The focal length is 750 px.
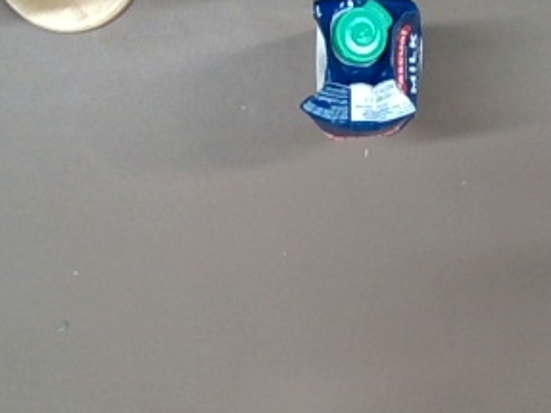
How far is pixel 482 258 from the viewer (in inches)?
24.52

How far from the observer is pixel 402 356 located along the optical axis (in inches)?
25.47

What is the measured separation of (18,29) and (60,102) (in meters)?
0.068

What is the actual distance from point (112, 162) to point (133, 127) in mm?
35

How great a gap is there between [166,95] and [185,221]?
10.9cm

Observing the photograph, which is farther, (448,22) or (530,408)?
(530,408)

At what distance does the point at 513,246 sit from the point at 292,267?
0.625 ft

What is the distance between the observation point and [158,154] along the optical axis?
2.127 ft

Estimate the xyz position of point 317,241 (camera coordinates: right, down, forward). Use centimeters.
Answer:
(3.8, 3.0, 64.1)

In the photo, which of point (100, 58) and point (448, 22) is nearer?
point (448, 22)

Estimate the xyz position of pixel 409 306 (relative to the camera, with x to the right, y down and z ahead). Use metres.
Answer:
(0.118, 0.087, 0.639)

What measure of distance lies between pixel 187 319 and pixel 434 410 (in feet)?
0.768

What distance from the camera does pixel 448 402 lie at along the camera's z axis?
64.8cm

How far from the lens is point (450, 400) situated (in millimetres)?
647

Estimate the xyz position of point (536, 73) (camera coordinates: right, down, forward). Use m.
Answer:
(0.215, -0.109, 0.592)

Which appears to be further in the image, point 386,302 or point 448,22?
point 386,302

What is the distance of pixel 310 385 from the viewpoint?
0.663 meters

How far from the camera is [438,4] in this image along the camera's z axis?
1.952ft

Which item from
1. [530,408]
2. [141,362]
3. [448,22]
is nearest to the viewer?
[448,22]

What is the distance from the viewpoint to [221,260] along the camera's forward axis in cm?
65.6

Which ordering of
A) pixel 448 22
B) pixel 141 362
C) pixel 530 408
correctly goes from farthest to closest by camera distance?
pixel 141 362 > pixel 530 408 > pixel 448 22

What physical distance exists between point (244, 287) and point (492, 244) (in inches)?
8.55

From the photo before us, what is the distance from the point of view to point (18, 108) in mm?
658
